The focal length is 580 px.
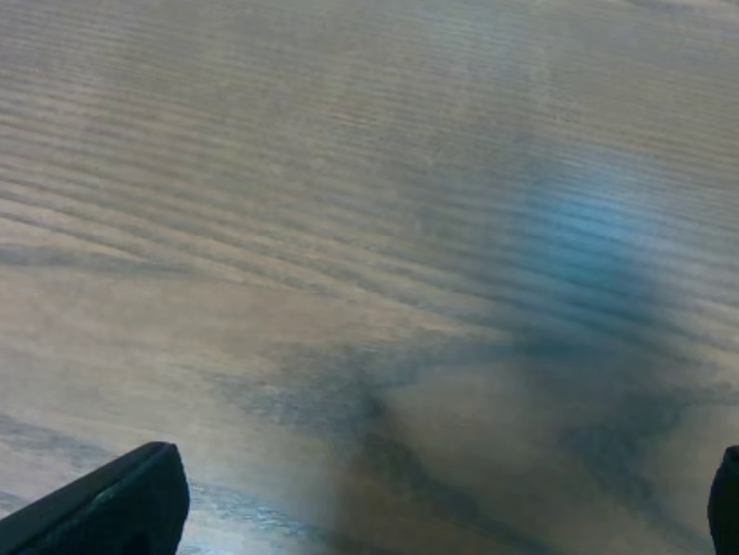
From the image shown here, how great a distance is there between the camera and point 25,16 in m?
0.28

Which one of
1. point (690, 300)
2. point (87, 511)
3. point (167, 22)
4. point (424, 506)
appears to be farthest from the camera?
point (167, 22)

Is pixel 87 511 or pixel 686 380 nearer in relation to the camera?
pixel 87 511

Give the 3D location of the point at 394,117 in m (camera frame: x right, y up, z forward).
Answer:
(0.011, 0.068, 0.245)

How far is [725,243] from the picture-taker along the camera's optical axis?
0.688 feet

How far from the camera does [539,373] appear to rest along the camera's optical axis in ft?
0.64

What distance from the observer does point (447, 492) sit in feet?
0.59

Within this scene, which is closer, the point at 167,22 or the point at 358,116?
the point at 358,116

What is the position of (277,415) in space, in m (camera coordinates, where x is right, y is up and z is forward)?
(-0.030, -0.046, 0.196)

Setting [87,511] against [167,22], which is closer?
[87,511]

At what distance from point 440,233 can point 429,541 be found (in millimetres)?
108

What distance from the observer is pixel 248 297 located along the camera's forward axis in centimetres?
21.5

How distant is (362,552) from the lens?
177mm

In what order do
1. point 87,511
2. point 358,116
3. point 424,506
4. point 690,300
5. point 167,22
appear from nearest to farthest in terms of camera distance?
point 87,511 → point 424,506 → point 690,300 → point 358,116 → point 167,22

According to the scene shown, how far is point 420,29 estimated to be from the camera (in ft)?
0.87

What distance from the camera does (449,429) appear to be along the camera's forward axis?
18.9 centimetres

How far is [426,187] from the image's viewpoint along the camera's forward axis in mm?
229

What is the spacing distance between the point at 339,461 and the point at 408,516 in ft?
0.09

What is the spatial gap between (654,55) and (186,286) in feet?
0.74

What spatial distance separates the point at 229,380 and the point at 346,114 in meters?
0.12

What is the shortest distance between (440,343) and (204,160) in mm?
121

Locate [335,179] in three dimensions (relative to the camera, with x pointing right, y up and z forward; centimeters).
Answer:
(-1.3, 3.9, 23.3)
